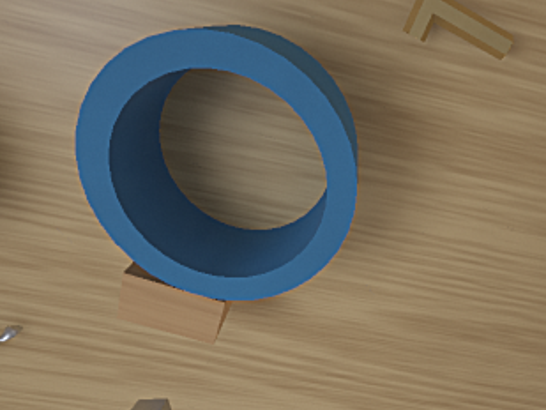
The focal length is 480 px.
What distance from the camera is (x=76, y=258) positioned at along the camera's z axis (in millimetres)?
262

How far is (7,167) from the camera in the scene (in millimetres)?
249

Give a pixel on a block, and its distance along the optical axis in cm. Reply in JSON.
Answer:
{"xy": [168, 306], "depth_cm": 22.0}

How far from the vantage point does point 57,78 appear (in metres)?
0.231

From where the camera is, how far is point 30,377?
29.6 cm

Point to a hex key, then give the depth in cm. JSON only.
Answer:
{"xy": [455, 22], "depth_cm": 18.5}

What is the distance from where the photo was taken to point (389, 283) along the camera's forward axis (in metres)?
0.237

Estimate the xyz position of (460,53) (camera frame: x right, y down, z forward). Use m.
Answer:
(0.078, -0.061, 0.196)

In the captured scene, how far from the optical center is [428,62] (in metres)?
0.199

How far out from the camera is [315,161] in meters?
0.222

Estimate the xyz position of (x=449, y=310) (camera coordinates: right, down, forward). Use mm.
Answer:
(95, 55, 236)

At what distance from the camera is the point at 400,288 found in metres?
0.237
